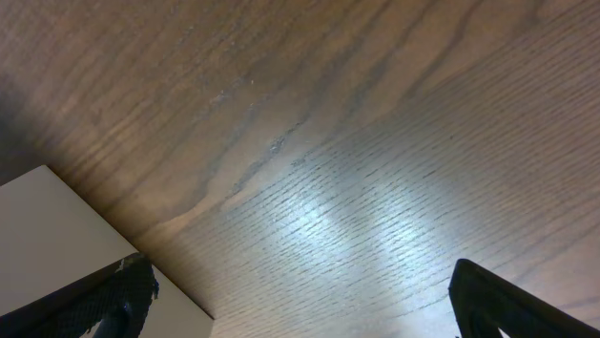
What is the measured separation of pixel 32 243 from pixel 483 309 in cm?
23.7

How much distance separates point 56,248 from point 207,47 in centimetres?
16.1

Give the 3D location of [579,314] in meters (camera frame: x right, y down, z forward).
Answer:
(0.229, 0.119, 0.253)

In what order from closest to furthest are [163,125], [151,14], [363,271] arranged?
[151,14]
[163,125]
[363,271]

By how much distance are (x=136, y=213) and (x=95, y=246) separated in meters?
0.035

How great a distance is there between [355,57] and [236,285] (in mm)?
200

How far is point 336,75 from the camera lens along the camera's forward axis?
182 millimetres

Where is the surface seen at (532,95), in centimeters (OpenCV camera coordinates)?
(13.6, -4.3, 18.0)

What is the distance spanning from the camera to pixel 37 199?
0.664ft

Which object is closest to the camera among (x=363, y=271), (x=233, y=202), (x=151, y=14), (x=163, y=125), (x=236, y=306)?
(x=151, y=14)

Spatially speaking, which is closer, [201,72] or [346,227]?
[201,72]

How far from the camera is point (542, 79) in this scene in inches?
6.94

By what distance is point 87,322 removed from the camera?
0.068 metres

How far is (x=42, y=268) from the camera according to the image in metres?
0.184

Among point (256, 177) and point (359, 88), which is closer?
point (359, 88)

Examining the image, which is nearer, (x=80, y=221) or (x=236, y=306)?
(x=80, y=221)

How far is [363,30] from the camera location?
170 millimetres

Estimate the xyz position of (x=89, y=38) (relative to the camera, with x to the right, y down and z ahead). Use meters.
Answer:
(-0.124, -0.077, 0.180)

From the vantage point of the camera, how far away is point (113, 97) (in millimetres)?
195

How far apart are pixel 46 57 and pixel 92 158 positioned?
67 mm

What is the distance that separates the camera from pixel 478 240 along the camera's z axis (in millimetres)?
227

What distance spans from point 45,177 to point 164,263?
10.6cm

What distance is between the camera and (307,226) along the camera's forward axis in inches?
9.04
